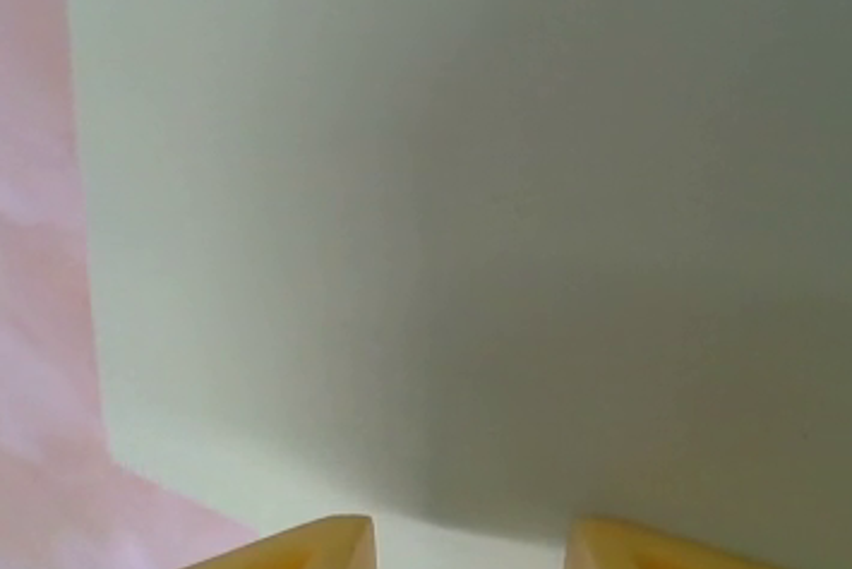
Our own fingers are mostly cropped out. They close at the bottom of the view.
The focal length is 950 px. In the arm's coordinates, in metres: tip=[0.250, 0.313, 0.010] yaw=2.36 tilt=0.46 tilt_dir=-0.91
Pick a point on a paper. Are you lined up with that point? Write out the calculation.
Paper: pixel (658, 54)
Where the gripper would land: (486, 545)
Error right in the image ≈ 0.014 m
Error up in the image ≈ 0.052 m
Image right, in the arm's axes = (cos(yaw), sin(yaw)) = (cos(2.36), sin(2.36)) = (-0.710, 0.704)
Image up, in the arm's axes = (-sin(yaw), cos(yaw)) = (-0.704, -0.710)
Move = error right × image right + error up × image up = 0.014 × (-0.710, 0.704) + 0.052 × (-0.704, -0.710) = (-0.047, -0.027) m
Goal = tip + move = (0.250, 0.313) + (-0.047, -0.027) = (0.203, 0.286) m
Length of the move = √((-0.047)² + (-0.027)²) = 0.054 m
Lined up (within 0.02 m)? 0.054 ≥ 0.02, so no
